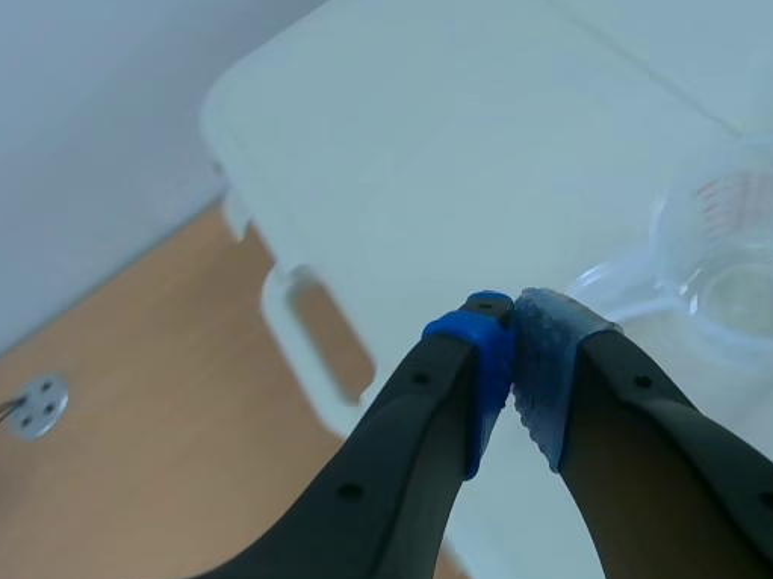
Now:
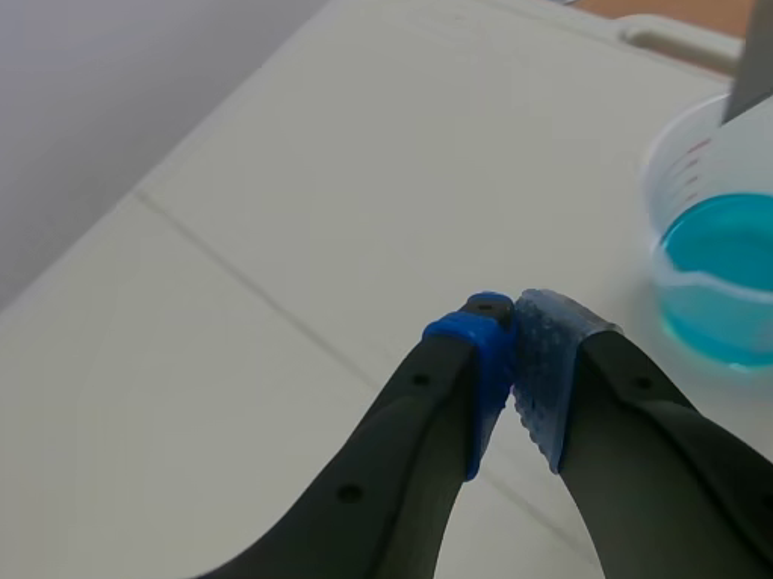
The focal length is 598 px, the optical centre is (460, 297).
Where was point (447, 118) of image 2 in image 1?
out of view
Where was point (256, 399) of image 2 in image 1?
[535, 58]
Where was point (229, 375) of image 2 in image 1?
[514, 42]
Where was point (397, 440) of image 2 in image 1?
on the gripper
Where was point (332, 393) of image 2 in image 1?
[597, 60]
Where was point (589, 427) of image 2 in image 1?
on the gripper
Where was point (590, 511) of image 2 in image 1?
on the gripper
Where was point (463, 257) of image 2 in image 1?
out of view
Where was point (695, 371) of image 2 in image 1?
out of view
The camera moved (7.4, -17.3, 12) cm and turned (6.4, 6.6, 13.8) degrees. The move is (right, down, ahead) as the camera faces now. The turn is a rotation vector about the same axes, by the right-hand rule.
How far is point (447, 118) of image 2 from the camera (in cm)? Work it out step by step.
Match in image 1: out of view, so can't triangulate
Depth ≈ 36.7 cm
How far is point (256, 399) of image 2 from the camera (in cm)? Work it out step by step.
Match in image 1: (535, 58)
Lens distortion: small
With the camera's turn undone = (535, 58) rotated by (-6.4, -6.6, -13.8) degrees = (416, 130)
Disparity in y = 130 - 399 = -269 px
Pixels from centre = 130 - 297 = -167 px
Depth = (focal length · move down - pixels from centre · move ahead) / disparity = (598 · (-17.3) - (-167) · 12) / (-269) = (-10345.4 - (-2004)) / (-269) = -8341.4 / (-269) = 31.0 cm
